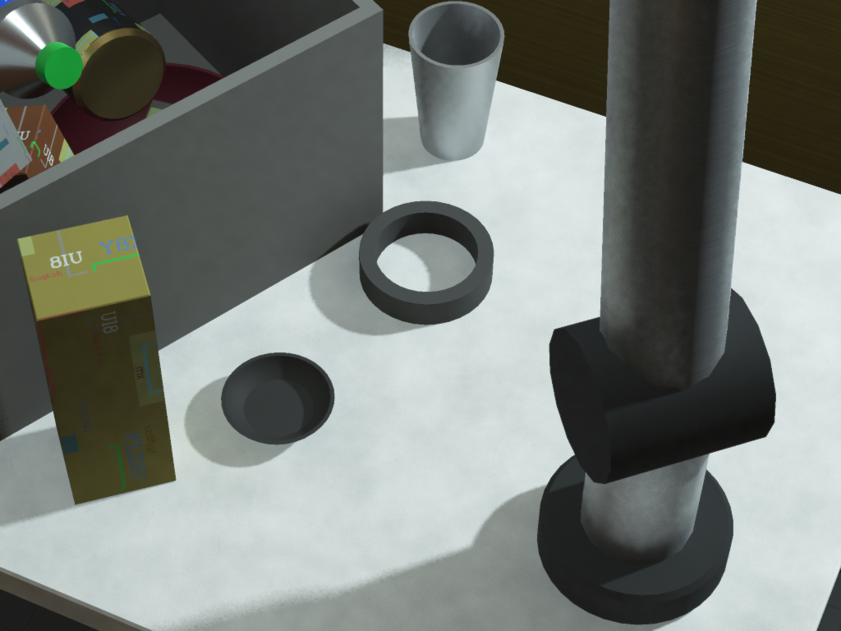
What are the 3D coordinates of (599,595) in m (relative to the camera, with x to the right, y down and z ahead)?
(0.115, 0.181, 1.355)

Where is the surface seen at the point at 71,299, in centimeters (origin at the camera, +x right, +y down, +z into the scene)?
(-21.3, -1.0, 127.8)

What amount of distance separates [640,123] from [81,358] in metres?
0.410

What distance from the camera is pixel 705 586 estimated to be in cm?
136.6

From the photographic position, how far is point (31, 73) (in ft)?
4.758

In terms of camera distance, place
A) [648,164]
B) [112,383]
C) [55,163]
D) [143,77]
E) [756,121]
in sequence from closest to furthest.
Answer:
[648,164], [112,383], [55,163], [143,77], [756,121]

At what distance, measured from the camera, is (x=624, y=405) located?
1.215 m

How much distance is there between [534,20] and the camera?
203.3cm

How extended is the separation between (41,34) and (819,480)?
0.619 m

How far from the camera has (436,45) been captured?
1601 millimetres

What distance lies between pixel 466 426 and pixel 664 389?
27.8 cm

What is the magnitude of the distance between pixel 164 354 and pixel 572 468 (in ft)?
1.024

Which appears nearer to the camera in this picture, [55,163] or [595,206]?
[55,163]

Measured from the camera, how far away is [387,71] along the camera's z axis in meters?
1.688

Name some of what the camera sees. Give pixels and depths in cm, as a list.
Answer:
- box [99,356]: 131.3 cm
- bowl [278,398]: 148.1 cm

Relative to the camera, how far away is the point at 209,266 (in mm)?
1483

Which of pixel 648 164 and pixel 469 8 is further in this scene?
pixel 469 8

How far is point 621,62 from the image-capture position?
1.083 m
